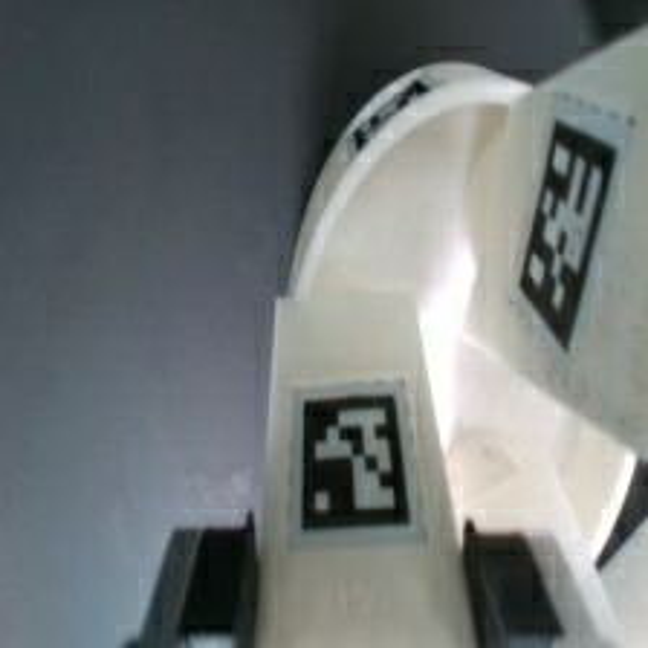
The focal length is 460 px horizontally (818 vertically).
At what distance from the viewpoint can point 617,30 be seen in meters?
0.135

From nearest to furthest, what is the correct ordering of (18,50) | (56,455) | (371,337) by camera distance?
(371,337) < (18,50) < (56,455)

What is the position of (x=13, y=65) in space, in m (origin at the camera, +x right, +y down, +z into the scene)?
(-0.090, -0.041, 0.130)

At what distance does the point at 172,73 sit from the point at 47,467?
89 millimetres

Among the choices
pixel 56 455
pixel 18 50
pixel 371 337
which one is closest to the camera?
pixel 371 337

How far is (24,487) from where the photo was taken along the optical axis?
15.9 cm

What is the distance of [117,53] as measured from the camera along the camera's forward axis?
13.1cm

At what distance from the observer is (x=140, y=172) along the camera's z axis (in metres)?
0.138

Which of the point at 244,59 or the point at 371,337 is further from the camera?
the point at 244,59

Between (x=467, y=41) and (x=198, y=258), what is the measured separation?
0.090 metres

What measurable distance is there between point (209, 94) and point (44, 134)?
0.049 metres

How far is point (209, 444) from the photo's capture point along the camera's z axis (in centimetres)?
15.8

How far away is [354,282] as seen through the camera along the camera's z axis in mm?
146

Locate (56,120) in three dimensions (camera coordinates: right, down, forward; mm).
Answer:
(-80, -33, 134)

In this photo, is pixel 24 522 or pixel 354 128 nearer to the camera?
pixel 354 128

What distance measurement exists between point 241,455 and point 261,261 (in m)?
0.041

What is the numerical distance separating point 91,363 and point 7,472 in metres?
0.040

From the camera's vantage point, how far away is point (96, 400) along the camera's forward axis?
15.3cm

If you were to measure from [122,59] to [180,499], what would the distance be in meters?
0.084

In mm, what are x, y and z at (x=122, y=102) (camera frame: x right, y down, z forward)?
(-60, -35, 134)

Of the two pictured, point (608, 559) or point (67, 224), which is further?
point (608, 559)

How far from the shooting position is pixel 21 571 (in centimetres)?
16.6

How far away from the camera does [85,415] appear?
154mm
